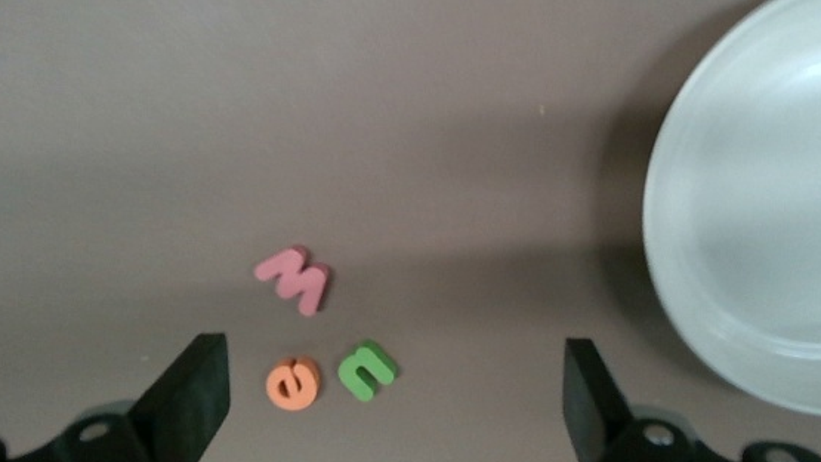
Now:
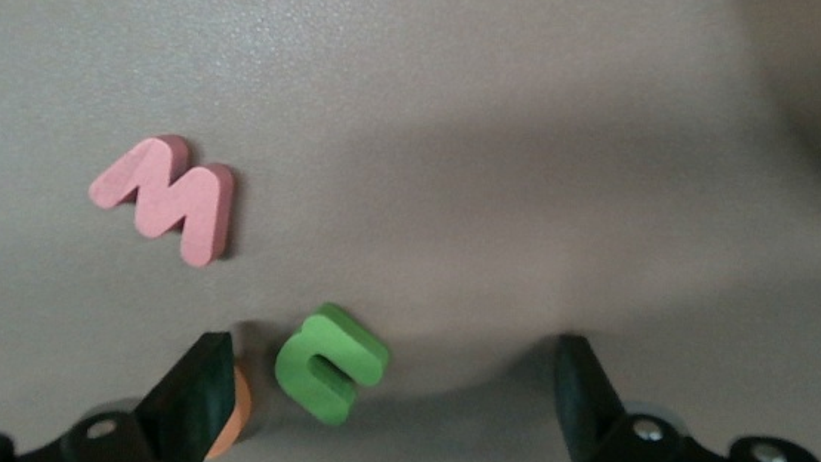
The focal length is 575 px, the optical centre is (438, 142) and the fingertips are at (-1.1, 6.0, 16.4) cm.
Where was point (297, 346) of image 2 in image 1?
[351, 361]
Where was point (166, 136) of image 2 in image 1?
[298, 248]
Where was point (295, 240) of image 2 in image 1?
[358, 307]
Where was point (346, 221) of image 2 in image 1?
[386, 301]
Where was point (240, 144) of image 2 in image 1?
[336, 256]
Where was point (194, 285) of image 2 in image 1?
[301, 323]
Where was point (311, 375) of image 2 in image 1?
[356, 376]
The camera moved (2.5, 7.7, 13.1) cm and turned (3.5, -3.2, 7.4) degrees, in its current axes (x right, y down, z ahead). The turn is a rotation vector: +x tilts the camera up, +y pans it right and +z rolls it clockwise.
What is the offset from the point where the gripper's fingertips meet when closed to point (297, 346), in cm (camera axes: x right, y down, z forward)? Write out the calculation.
In image 1: (351, 361)
Lens distortion: small
With the camera's turn undone = (351, 361) rotated by (-3.5, 3.2, -7.4) degrees = (413, 408)
Parallax in x = 413 - 297 = 116 px
Pixels from centre = 413 - 438 = -25 px
Depth = (focal length × move right - pixels from centre × move ahead) / parallax = (575 × 2.5 - (-25) × 13.1) / 116 = (1437.5 - (-327.5)) / 116 = 1765 / 116 = 15.2 cm
Right of the camera = (x - centre x) × depth / focal length = (297 - 438) × 15.2 / 575 = -3.7 cm
Down from the camera = (y - centre y) × depth / focal length = (346 - 142) × 15.2 / 575 = 5.4 cm
From the fingertips = (right, down, depth) - fingertips = (-3.7, 5.4, 15.2) - (-1.1, 6.0, 16.4) = (-2.6, -0.6, -1.2) cm
If I closed now, would that point be between the fingertips? maybe
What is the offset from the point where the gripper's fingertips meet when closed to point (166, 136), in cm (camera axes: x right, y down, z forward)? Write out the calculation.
In image 1: (298, 248)
Lens distortion: small
With the camera's turn undone = (298, 248) rotated by (-3.5, 3.2, -7.4) degrees = (347, 299)
Parallax in x = 347 - 166 = 181 px
Pixels from centre = 347 - 438 = -91 px
Depth = (focal length × move right - pixels from centre × move ahead) / parallax = (575 × 2.5 - (-91) × 13.1) / 181 = (1437.5 - (-1192.1)) / 181 = 2629.6 / 181 = 14.5 cm
Right of the camera = (x - centre x) × depth / focal length = (166 - 438) × 14.5 / 575 = -6.9 cm
Down from the camera = (y - centre y) × depth / focal length = (136 - 142) × 14.5 / 575 = -0.2 cm
From the fingertips = (right, down, depth) - fingertips = (-6.9, -0.2, 14.5) - (-1.1, 6.0, 16.4) = (-5.8, -6.2, -1.9) cm
If I closed now, would that point be between the fingertips? no
